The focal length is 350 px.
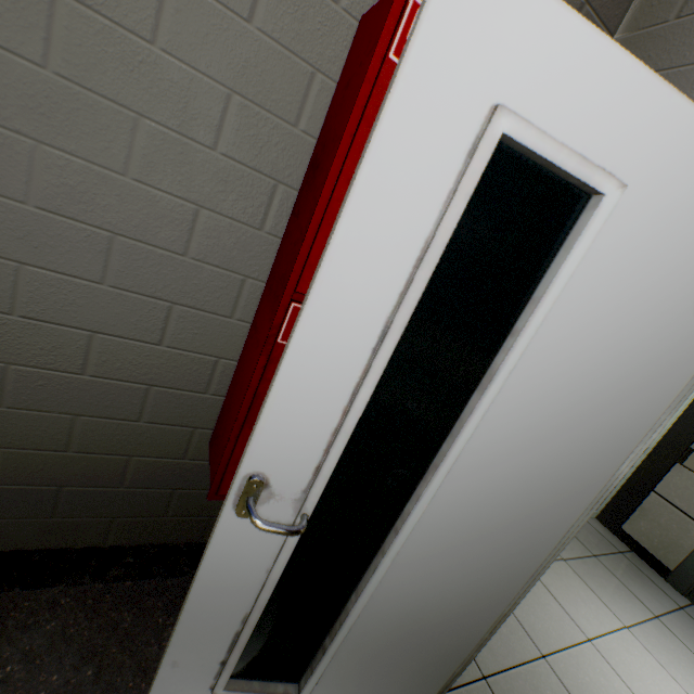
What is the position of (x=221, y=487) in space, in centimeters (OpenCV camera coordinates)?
(-45, 50, 124)

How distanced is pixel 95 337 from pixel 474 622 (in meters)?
1.57

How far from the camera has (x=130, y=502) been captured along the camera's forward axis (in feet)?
4.83

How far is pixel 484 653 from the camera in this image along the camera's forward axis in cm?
180

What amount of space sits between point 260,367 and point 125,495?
93cm

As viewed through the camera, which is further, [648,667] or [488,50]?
[648,667]

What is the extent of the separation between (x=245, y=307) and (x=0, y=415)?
0.87 m

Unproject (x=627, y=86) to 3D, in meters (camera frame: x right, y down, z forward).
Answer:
(0.50, -0.46, 0.62)

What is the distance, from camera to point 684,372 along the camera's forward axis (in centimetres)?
87

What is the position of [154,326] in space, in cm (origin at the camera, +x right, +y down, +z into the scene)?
(-66, -7, 120)

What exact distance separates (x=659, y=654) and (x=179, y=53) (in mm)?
4034

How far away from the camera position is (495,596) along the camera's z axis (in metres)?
1.11

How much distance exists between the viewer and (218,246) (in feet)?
3.80

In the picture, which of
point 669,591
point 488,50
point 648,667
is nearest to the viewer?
point 488,50

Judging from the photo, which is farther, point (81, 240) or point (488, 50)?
point (81, 240)

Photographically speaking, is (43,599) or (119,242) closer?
(119,242)

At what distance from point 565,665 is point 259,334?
2.49 meters

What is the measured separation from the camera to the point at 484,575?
106 cm

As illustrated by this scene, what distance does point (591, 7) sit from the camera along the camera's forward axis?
4.11 feet

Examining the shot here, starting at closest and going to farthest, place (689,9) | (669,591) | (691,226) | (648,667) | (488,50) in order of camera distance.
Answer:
(488,50)
(691,226)
(689,9)
(648,667)
(669,591)

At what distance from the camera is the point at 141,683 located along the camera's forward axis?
3.88ft

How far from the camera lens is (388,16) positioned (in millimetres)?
809

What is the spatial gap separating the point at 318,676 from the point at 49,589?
1.06 m
